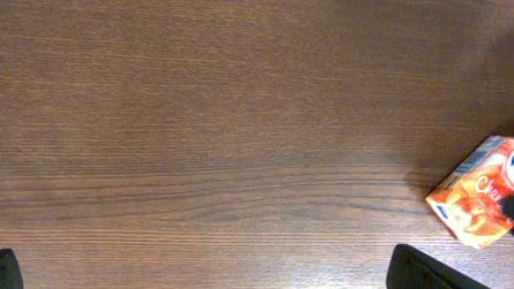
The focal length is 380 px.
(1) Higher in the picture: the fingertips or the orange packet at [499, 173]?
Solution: The orange packet at [499, 173] is higher in the picture.
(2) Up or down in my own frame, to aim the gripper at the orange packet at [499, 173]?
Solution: It's down.
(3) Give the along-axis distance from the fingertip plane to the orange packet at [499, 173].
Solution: Something like 16.4 cm.
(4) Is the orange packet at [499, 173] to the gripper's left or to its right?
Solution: Right, no doubt.
